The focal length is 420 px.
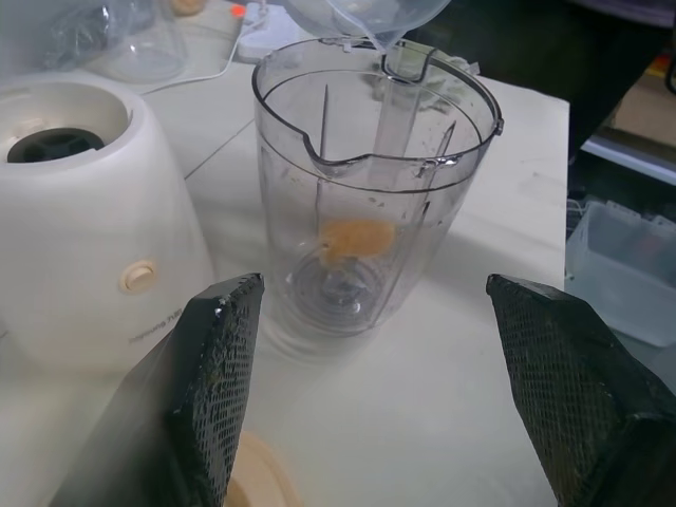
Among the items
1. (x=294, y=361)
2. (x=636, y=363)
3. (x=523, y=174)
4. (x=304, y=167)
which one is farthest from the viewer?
(x=523, y=174)

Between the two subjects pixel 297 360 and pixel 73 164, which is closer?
pixel 73 164

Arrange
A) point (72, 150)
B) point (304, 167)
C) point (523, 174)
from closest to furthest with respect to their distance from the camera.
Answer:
point (304, 167) → point (72, 150) → point (523, 174)

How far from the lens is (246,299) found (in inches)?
3.46

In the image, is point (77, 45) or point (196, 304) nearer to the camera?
point (196, 304)

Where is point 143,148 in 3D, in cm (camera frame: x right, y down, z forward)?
(-10.4, -5.7, 22.7)

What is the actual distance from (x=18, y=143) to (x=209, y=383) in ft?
0.782

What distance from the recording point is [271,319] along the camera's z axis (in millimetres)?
315

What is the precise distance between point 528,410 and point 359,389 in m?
0.214

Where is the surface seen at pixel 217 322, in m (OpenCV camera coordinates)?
(-0.019, 0.012, 0.069)

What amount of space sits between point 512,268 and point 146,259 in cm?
31.1

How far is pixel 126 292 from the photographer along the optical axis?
0.251 m

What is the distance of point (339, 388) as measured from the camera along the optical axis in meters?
0.284

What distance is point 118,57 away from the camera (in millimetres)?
547

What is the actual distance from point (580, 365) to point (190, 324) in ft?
0.207

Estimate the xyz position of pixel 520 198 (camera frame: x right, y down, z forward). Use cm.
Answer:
(21.0, -6.2, 46.3)

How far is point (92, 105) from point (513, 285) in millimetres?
259

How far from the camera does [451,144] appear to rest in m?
0.236

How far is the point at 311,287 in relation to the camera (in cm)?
26.7

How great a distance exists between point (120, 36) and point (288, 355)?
1.611 feet

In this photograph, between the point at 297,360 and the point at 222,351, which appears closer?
the point at 222,351

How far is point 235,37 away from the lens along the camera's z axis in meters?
0.644

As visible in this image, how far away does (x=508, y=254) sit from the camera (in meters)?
0.396
